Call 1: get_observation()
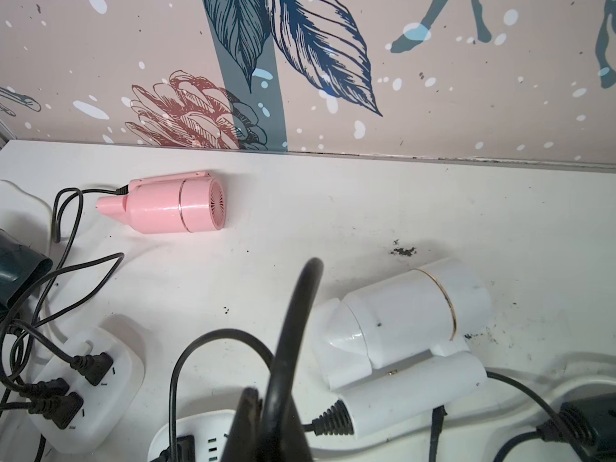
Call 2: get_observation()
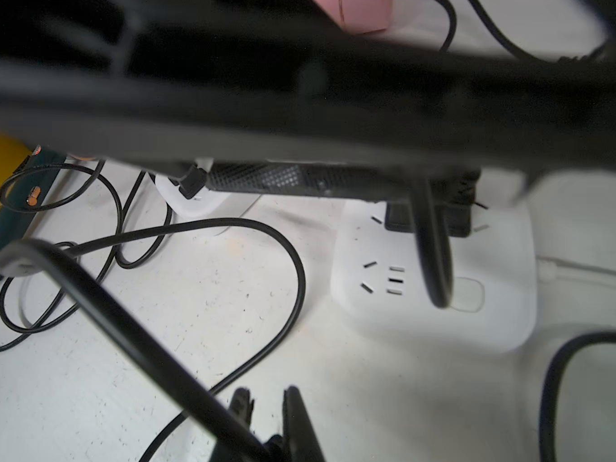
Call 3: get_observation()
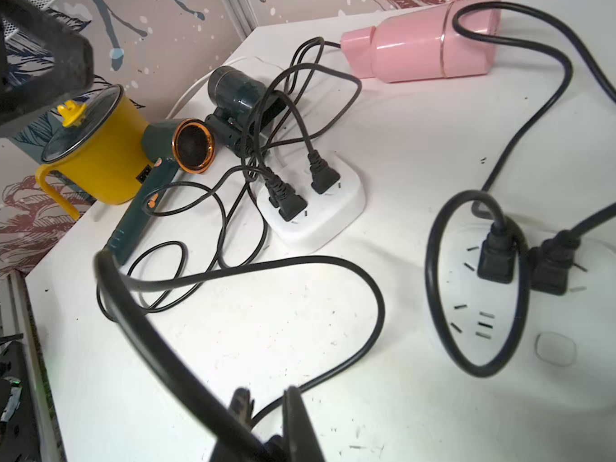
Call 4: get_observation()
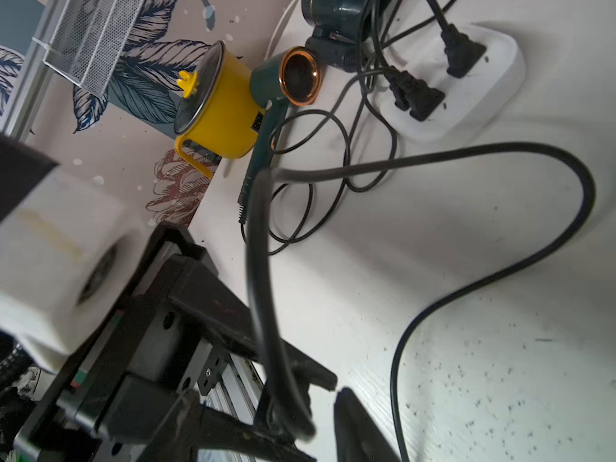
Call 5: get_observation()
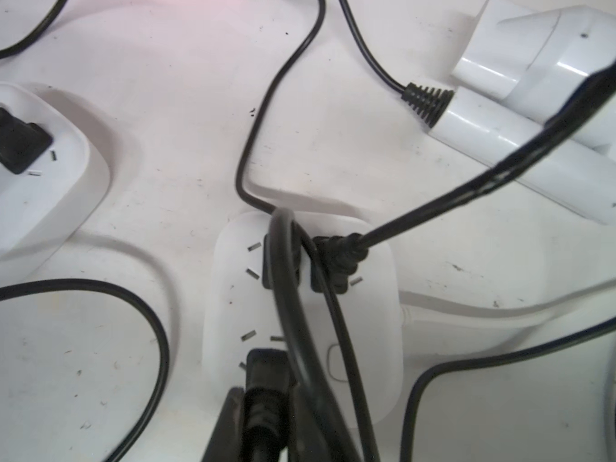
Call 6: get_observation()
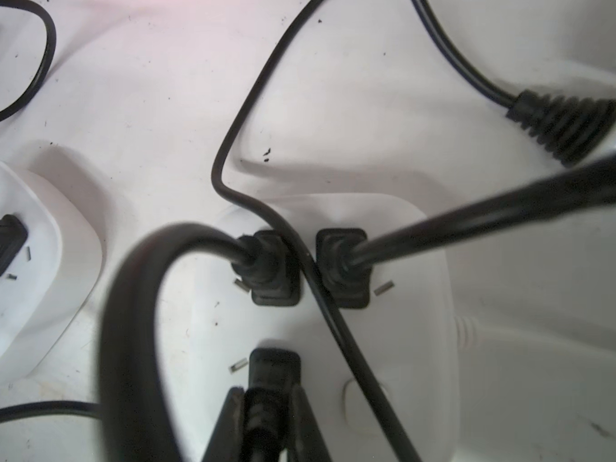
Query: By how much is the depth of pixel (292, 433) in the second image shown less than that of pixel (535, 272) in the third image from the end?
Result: 155 mm
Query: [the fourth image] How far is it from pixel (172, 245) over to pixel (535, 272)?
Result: 235 mm
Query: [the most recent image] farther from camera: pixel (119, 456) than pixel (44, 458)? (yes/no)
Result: No
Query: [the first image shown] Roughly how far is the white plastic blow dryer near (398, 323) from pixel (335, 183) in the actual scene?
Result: 214 mm
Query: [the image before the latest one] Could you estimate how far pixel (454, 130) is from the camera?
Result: 217 mm
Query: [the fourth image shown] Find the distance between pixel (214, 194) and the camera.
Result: 624 mm
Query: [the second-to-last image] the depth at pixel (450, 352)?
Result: 189 mm
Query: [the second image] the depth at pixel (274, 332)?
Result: 207 mm
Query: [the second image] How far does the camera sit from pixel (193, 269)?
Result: 249 mm
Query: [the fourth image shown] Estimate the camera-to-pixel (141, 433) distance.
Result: 104 mm
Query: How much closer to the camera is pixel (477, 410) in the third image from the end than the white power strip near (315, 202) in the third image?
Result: 80 mm
